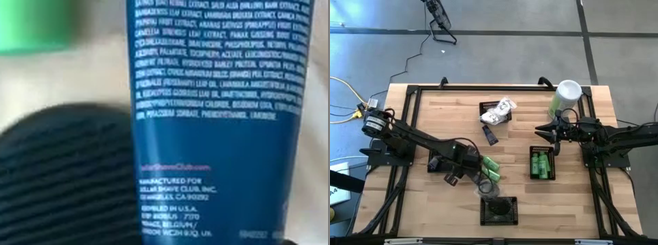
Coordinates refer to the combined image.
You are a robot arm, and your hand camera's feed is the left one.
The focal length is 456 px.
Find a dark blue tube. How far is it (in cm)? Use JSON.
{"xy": [216, 100], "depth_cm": 8.2}
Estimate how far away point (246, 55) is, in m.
0.081
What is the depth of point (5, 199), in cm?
13.3
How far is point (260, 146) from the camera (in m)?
0.084
